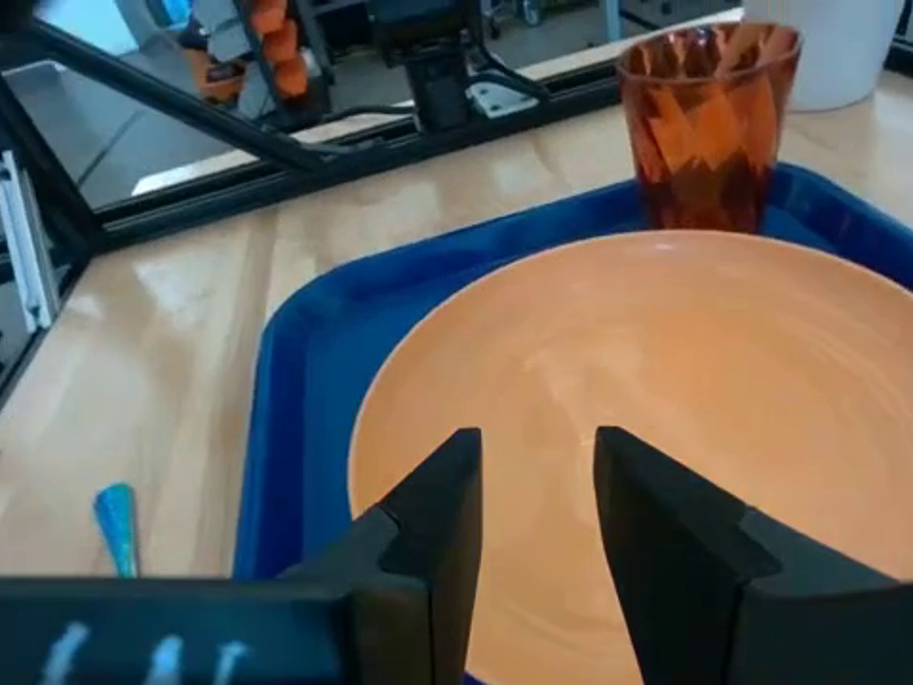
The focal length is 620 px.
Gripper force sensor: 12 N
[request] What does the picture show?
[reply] A black gripper is above an orange plate on a blue tray, with an amber cup behind the plate, on a light wooden table.
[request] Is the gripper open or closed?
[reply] The gripper is open.
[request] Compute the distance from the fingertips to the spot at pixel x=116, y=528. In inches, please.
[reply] 11.0 in from the fingertips.
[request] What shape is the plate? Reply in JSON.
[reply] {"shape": "round"}
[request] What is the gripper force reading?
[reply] The gripper force reading is 12 N.
